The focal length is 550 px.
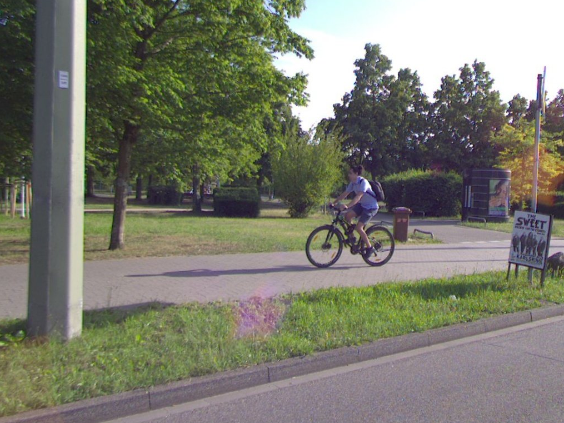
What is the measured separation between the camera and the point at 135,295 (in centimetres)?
701

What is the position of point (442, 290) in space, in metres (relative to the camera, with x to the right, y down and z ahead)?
(2.32, 1.11, 7.80)

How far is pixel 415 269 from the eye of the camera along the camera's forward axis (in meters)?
9.82

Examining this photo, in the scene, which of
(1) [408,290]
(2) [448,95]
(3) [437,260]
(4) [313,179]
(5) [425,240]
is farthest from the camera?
(2) [448,95]

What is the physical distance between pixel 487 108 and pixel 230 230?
38.6m

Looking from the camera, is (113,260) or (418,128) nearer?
(113,260)

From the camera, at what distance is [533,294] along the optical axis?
7.75m

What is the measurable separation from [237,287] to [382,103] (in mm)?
39005

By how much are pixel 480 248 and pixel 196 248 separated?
22.9ft

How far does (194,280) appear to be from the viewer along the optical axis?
816cm

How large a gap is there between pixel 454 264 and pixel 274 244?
4318mm

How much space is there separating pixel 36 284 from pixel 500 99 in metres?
56.4

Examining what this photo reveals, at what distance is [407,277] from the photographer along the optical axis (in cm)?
885

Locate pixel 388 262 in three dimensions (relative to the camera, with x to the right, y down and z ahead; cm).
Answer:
(203, 93, 1040)

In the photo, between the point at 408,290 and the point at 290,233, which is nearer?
the point at 408,290

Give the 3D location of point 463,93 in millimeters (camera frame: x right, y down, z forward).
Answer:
(16906, -10619, 49674)

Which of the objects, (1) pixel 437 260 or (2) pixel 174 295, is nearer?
(2) pixel 174 295

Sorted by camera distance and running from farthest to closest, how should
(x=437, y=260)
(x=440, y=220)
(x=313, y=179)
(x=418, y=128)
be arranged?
(x=418, y=128), (x=313, y=179), (x=440, y=220), (x=437, y=260)

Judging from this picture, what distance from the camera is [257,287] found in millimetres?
7791

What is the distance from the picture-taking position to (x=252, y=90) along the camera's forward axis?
11.8 metres

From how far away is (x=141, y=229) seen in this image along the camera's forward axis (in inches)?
682

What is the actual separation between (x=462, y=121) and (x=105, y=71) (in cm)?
4938

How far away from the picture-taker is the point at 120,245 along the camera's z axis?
11.8 m
